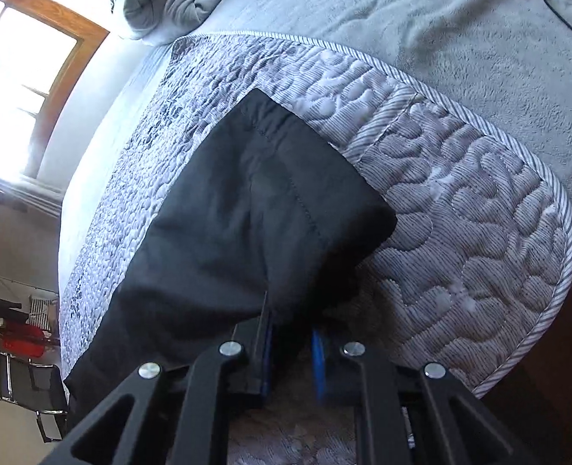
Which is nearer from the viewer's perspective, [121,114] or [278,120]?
[278,120]

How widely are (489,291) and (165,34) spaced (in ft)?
3.40

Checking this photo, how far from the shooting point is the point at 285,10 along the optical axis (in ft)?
0.95

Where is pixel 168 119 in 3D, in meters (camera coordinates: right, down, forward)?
(-0.213, -0.205, 0.413)

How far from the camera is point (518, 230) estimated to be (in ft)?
0.31

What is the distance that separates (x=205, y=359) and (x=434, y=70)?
21.8 centimetres

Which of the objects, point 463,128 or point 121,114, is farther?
point 121,114

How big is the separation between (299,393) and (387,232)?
111 mm

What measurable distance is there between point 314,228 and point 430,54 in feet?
0.56

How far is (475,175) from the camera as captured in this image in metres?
0.11

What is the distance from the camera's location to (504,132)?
108 millimetres

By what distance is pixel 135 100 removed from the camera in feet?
2.47

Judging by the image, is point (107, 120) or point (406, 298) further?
point (107, 120)

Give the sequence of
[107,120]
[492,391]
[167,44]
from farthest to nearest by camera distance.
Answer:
[107,120]
[167,44]
[492,391]

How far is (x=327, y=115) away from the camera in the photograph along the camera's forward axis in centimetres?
17.8

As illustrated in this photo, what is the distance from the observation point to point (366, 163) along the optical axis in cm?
15.4

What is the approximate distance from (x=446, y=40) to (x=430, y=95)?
70mm

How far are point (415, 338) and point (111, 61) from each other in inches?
85.19

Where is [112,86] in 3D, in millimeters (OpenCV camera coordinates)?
(-1272, -1065, 1392)

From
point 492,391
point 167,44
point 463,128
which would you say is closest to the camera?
point 492,391

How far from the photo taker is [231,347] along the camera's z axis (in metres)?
0.08

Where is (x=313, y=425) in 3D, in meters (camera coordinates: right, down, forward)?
(0.016, 0.121, 0.132)

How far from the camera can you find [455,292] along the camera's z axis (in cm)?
10.5
